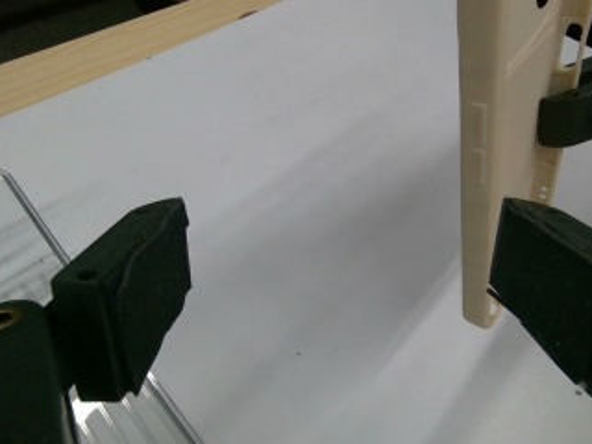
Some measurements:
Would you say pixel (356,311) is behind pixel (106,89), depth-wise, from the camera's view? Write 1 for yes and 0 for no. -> 0
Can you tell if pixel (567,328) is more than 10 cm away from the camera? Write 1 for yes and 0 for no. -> 0
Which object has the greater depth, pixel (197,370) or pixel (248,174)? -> Pixel (248,174) is the farther one.
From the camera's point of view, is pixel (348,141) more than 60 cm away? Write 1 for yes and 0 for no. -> 0
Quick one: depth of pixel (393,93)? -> Somewhere near 36.5 cm.
